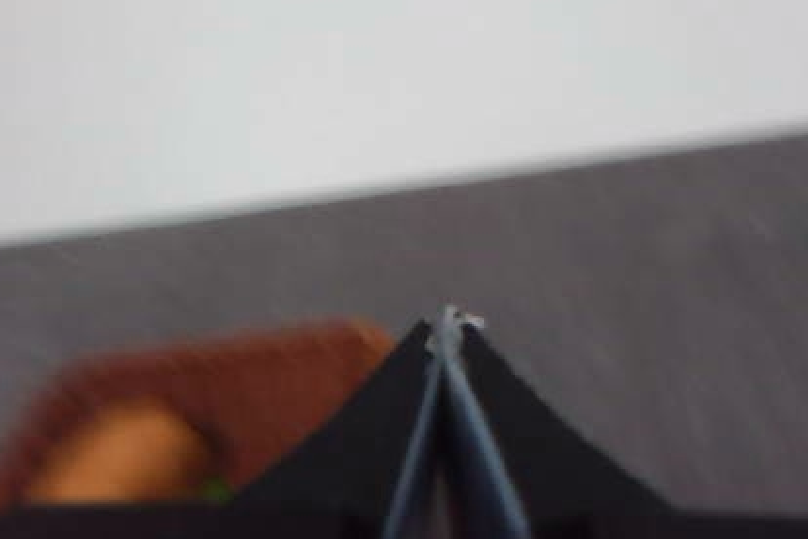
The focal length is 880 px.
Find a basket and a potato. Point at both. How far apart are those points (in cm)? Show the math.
Basket: at (233, 375), depth ≈ 48.5 cm
Potato: at (116, 456), depth ≈ 40.9 cm
Offset across the image ≈ 4.0 cm
Depth offset = 48.5 - 40.9 = 7.6 cm
Total distance = √(offset across the image² + depth offset²) = √(4.0² + 7.6²) = 8.6 cm
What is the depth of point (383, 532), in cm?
7.6
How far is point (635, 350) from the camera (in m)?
0.54
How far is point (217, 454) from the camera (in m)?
0.48
